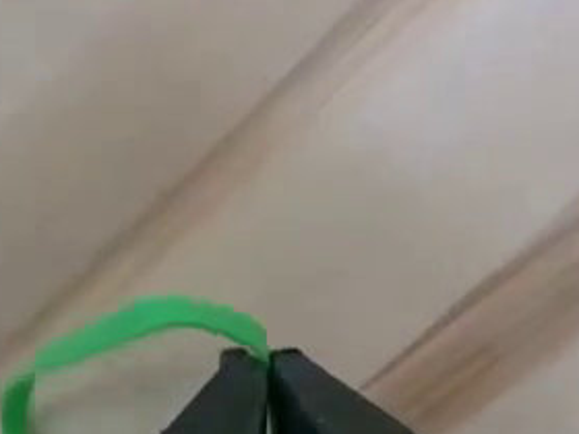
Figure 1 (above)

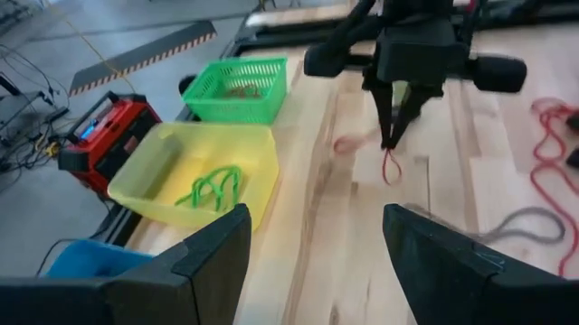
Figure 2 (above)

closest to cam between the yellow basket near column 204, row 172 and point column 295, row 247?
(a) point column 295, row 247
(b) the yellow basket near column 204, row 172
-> a
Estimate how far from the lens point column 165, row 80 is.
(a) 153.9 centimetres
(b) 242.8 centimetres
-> b
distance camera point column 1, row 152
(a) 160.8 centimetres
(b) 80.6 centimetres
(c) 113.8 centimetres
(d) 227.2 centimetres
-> d
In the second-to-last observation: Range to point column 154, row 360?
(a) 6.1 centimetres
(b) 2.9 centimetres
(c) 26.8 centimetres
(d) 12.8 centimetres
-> d
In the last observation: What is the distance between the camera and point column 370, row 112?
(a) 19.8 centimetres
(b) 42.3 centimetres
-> b
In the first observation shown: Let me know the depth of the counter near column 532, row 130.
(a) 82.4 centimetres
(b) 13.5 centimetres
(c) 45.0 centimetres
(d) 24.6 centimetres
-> b
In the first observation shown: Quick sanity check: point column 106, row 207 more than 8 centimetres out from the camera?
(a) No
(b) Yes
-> b
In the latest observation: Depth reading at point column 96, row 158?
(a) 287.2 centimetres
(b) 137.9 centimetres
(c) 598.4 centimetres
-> b
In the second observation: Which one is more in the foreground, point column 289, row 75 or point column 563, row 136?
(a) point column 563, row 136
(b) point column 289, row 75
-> a
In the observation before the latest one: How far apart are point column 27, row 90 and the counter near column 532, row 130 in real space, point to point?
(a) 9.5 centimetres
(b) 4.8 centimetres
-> a
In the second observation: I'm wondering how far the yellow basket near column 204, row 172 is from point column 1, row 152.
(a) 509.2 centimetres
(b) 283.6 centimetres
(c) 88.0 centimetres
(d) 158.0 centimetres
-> b
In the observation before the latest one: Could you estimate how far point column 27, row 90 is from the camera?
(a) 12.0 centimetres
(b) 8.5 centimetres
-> a
